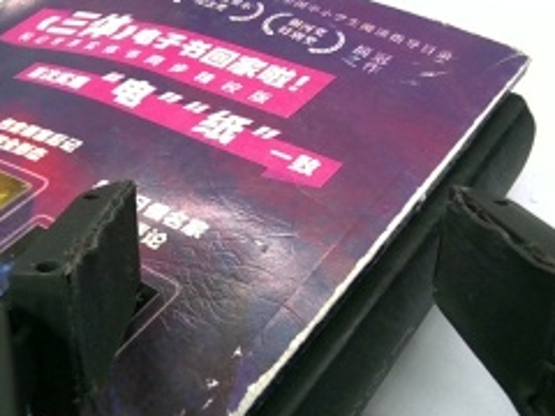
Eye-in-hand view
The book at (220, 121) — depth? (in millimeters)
134 mm.
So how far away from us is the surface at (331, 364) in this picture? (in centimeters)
10.3 cm.
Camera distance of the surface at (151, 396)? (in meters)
0.082 m.
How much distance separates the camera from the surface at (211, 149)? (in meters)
0.124 m.
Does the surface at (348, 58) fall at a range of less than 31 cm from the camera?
Yes.
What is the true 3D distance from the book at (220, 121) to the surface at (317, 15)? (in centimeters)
6.6 cm.
